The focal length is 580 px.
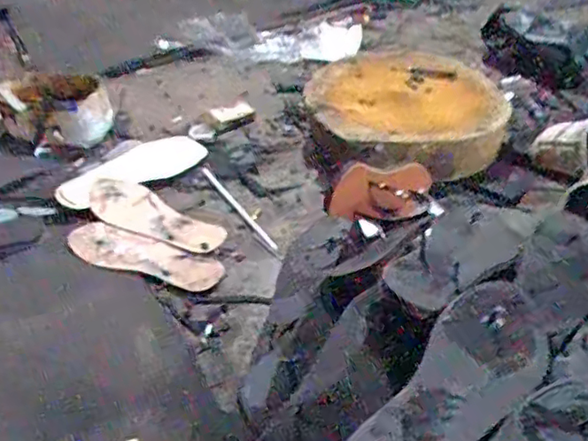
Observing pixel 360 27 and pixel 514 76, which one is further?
pixel 360 27

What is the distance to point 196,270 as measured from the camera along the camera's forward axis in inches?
31.84

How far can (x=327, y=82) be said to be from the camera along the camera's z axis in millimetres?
1076

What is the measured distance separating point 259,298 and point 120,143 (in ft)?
1.657

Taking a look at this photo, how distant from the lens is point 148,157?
1026 millimetres

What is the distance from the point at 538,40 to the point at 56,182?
3.236ft

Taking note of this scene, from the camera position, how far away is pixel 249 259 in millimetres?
842

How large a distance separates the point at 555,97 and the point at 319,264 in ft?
2.306

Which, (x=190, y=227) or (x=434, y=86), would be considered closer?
(x=190, y=227)

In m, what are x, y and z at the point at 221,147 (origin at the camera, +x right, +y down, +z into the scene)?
(-0.130, -0.132, 1.054)

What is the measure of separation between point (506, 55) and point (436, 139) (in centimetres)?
46.2

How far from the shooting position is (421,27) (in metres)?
1.462

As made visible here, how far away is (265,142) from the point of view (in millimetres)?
1107

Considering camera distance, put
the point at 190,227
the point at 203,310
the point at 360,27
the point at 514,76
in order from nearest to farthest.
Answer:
the point at 203,310 < the point at 190,227 < the point at 514,76 < the point at 360,27

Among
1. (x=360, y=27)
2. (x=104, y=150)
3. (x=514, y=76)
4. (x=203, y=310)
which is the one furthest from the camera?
(x=360, y=27)

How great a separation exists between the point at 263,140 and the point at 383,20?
57.2 centimetres

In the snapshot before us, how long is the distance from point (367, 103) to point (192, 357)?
1.870ft

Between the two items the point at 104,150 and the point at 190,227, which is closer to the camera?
the point at 190,227

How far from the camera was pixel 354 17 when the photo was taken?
1.448 meters

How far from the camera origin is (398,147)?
34.27 inches

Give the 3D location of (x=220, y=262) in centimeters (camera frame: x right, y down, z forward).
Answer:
(-10.4, 6.0, 83.3)

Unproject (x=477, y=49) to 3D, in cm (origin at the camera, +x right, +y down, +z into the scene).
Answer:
(44.9, -41.9, 142.6)

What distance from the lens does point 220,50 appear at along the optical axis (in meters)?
1.443
